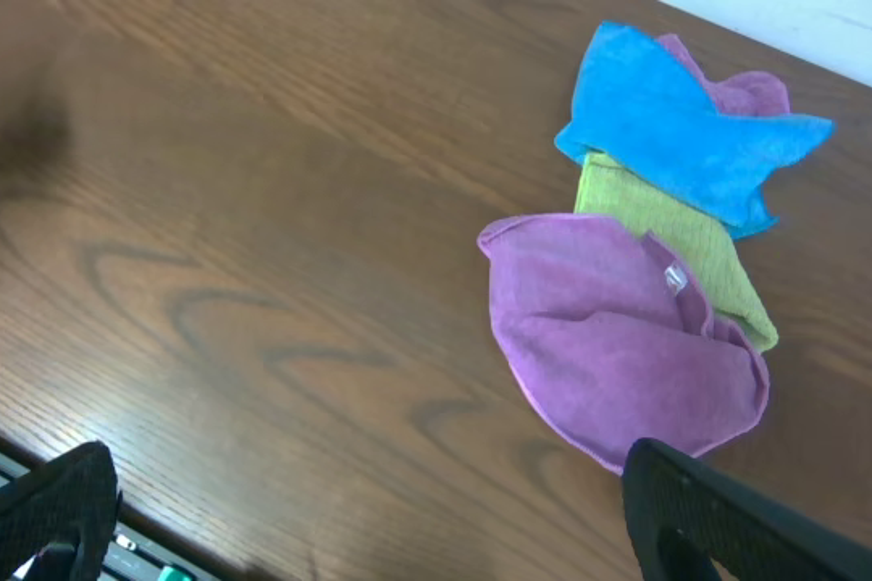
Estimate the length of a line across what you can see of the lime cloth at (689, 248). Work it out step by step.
Actual size ≈ 19.5 cm
Opposite edges: (583, 168), (761, 302)
Size in the image = √((761 - 583)² + (302 - 168)²) = 223 px
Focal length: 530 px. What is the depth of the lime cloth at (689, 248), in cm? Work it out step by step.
Distance from the camera = focal length · actual size / size in the image = 530 · 19.5 / 223 = 46.3 cm
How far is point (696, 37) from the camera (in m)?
0.59
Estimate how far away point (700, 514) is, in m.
0.07
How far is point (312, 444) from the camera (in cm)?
43.4
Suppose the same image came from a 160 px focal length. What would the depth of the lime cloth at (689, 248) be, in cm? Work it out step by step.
Distance from the camera = focal length · actual size / size in the image = 160 · 19.5 / 223 = 14.0 cm
